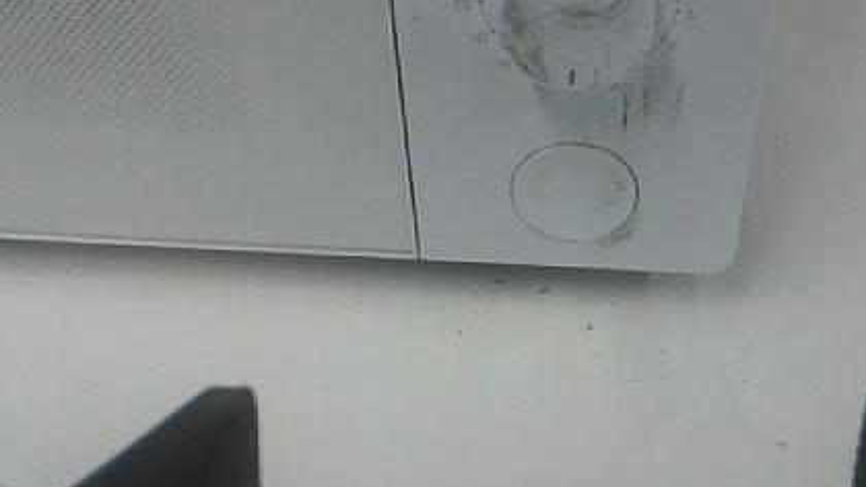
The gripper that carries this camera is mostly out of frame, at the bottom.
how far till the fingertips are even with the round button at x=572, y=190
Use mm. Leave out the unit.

166

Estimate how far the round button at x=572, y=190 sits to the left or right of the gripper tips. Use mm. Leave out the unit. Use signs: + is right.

+6

